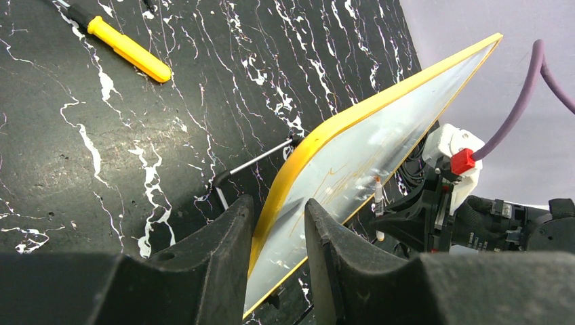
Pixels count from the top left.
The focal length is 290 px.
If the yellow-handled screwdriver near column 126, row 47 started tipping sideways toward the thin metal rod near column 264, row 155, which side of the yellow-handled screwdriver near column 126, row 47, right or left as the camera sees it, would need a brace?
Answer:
right
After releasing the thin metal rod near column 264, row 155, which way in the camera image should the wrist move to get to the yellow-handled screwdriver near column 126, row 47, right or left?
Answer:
left
